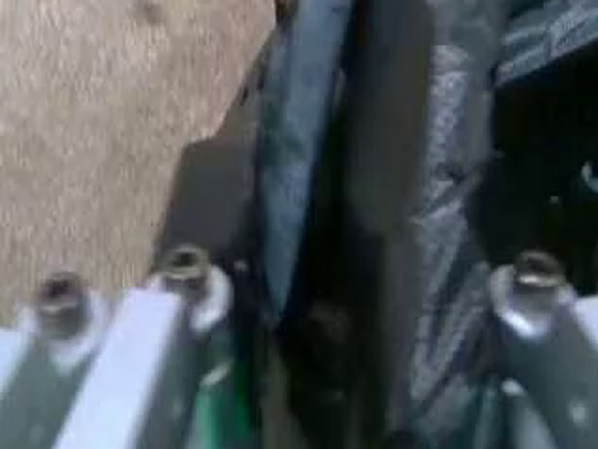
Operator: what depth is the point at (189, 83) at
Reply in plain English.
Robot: Seen from the camera, the point at (189, 83) lies at a depth of 35.1 cm.
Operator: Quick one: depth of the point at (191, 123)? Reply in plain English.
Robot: The scene depth at the point at (191, 123) is 34.8 cm.
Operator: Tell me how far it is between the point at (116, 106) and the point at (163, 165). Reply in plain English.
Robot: Measured in 3D, the distance from the point at (116, 106) to the point at (163, 165) is 3.5 cm.
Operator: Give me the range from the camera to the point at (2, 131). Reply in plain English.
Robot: In camera coordinates, the point at (2, 131) has a depth of 29.2 cm.
